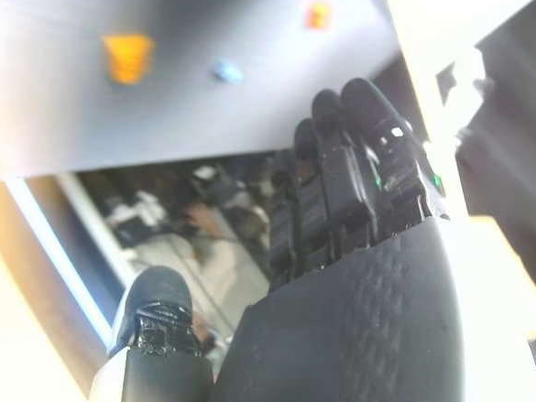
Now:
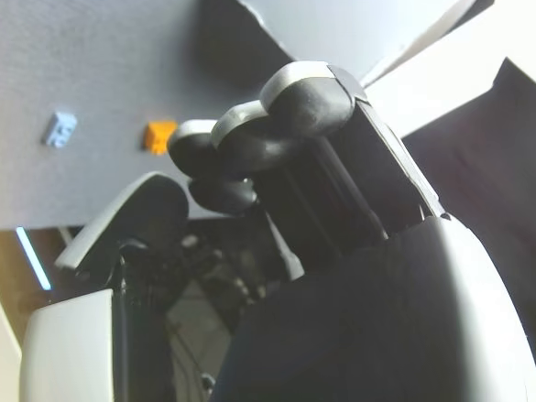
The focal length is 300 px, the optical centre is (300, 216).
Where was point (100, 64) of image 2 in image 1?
out of view
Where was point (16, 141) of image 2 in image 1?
out of view
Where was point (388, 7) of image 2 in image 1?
out of view
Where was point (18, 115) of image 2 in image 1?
out of view
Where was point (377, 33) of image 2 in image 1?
out of view
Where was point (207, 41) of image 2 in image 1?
out of view
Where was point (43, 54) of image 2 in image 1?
out of view
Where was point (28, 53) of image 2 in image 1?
out of view
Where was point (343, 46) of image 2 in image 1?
out of view
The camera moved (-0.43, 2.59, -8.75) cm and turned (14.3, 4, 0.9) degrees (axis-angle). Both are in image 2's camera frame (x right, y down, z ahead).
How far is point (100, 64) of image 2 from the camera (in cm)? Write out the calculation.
In image 1: out of view, so can't triangulate
Estimated depth ~ 25.4 cm
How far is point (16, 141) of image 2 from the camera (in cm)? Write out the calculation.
In image 1: out of view, so can't triangulate
Estimated depth ~ 26.0 cm
